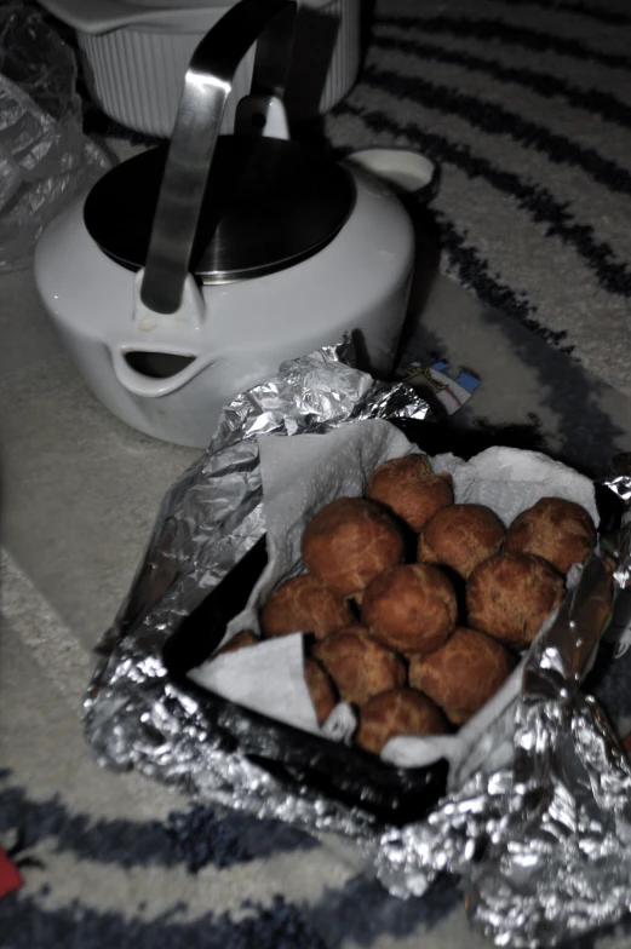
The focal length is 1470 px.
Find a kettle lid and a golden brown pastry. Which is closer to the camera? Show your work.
Kettle lid: at (234, 211), depth ≈ 86.2 cm
Golden brown pastry: at (462, 673), depth ≈ 69.0 cm
Depths: 69.0 < 86.2
Closer to the camera: golden brown pastry
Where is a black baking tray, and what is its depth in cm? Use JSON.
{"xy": [284, 737], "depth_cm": 64.9}
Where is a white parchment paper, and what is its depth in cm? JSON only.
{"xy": [346, 477], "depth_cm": 78.8}
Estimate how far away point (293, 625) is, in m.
0.723
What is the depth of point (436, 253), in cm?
112.2
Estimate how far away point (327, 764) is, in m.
0.646
